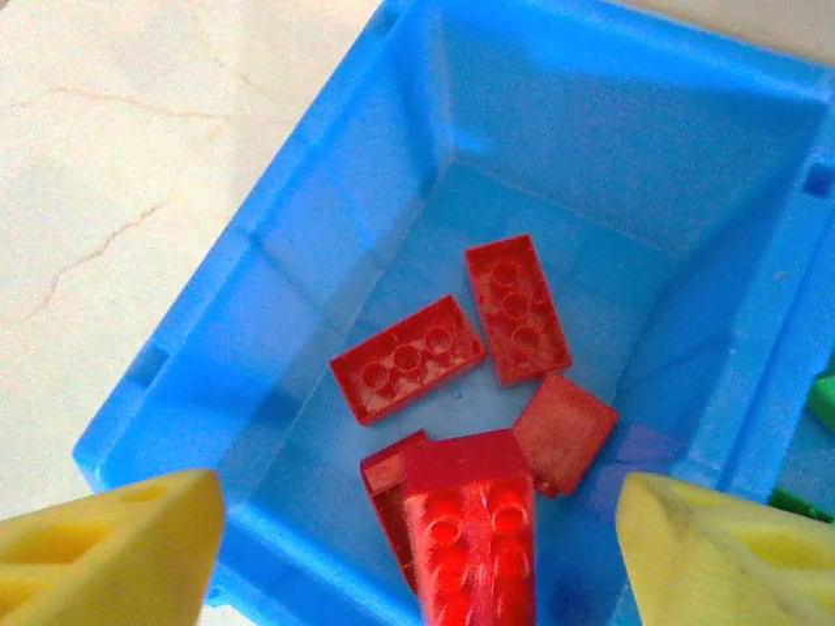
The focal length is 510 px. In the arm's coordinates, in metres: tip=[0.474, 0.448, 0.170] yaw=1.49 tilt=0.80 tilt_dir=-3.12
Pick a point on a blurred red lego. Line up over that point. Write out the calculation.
Blurred red lego: at (467, 541)
Spot straight below the gripper: (431, 494)
Offset right in the image ≈ 0.008 m
Offset up in the image ≈ -0.010 m
Image right, in the arm's axes = (cos(yaw), sin(yaw)) = (cos(1.49), sin(1.49)) = (0.081, 0.997)
Image up, in the arm's axes = (-sin(yaw), cos(yaw)) = (-0.997, 0.081)
Move = offset right * image right + offset up * image up = 0.008 * (0.081, 0.997) + (-0.010) * (-0.997, 0.081) = (0.011, 0.007) m
Target = tip + move = (0.474, 0.448) + (0.011, 0.007) = (0.485, 0.455) m
Distance to move = sqrt(0.011^2 + 0.007^2) = 0.013 m
Lined up before the move (within 0.02 m)? 0.013 < 0.02, so yes
